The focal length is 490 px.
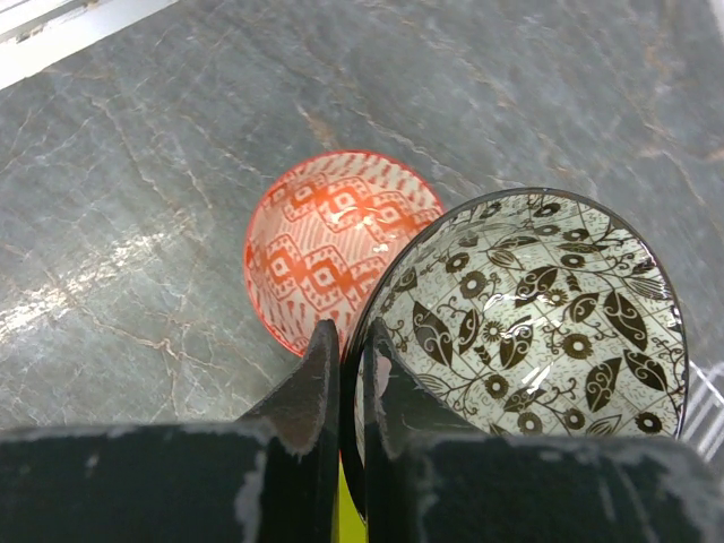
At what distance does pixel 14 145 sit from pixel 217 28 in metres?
0.13

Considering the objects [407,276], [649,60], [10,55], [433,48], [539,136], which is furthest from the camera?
[649,60]

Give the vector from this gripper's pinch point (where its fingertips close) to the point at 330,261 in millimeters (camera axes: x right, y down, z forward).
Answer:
(-17, -25, 149)

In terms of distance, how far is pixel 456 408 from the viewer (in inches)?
7.07

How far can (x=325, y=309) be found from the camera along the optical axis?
11.82 inches

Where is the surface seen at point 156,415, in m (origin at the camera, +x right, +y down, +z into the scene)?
(-0.124, 0.087, 0.293)

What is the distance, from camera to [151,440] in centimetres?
3.4

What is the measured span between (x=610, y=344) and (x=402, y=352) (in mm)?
74

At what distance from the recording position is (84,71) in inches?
10.76

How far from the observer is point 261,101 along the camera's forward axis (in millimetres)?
300

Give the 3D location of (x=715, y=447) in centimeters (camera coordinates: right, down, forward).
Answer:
(30.2, 15.1, 41.4)

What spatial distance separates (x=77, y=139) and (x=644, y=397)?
302 mm

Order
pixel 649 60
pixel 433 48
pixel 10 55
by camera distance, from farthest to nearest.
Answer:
pixel 649 60, pixel 433 48, pixel 10 55

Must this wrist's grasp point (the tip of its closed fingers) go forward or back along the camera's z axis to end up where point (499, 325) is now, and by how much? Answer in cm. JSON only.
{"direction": "forward", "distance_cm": 3.4}

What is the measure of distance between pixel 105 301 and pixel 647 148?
40.0 cm

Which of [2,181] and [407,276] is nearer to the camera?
[407,276]

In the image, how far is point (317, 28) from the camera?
30.7 cm

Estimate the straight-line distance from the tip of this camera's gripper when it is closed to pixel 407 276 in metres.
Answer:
0.03

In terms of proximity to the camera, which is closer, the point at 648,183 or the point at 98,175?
the point at 98,175

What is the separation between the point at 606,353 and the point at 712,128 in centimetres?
33.2

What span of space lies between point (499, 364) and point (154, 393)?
0.21 m

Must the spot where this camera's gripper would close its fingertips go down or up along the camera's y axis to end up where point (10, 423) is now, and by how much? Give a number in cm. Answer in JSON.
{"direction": "down", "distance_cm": 6.7}

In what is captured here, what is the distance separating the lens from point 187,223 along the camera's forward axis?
11.50 inches

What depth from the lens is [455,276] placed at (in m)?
0.17

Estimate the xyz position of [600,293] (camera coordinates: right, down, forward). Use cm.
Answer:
(8.5, 0.8, 17.3)

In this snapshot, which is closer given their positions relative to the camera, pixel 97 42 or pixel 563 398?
pixel 563 398

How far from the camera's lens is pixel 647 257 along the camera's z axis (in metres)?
0.16
